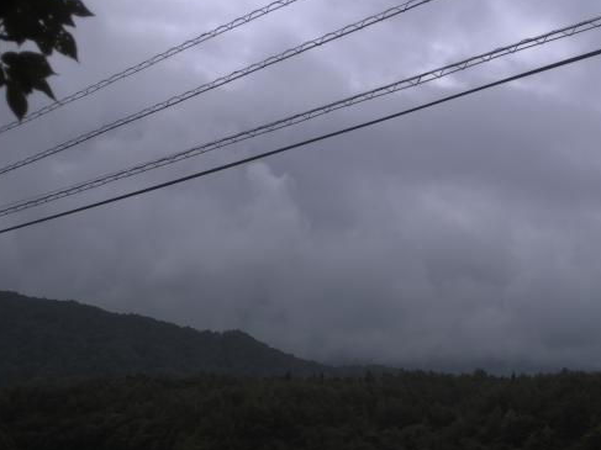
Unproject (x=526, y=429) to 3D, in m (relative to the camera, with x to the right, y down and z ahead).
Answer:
(10.80, 9.79, 46.79)

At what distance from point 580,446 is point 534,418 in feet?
13.2

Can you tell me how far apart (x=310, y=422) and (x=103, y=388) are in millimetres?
11906

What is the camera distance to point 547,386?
5384 centimetres

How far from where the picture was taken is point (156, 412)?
2080 inches

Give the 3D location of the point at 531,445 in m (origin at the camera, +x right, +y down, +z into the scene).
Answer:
(10.51, 10.06, 44.54)

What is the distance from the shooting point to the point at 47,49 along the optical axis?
382cm

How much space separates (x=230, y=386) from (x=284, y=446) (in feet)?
61.1

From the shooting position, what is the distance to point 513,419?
47.0m

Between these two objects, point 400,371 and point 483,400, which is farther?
point 400,371

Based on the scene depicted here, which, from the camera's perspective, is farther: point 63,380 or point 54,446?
point 63,380

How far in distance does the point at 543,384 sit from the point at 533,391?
105 inches

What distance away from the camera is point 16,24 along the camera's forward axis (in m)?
3.68

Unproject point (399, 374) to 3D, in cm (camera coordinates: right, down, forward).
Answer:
(695, 1052, 6925)

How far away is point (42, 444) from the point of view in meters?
42.3

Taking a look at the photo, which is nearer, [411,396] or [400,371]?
[411,396]

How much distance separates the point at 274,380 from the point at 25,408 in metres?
28.2

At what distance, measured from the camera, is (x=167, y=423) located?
5203 centimetres

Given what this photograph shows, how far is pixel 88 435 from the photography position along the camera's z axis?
148 ft

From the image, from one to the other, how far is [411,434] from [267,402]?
9348 mm

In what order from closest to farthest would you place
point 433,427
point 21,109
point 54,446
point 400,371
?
1. point 21,109
2. point 54,446
3. point 433,427
4. point 400,371

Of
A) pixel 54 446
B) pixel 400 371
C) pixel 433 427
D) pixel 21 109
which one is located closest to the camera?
pixel 21 109

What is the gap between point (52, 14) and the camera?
3.73 metres
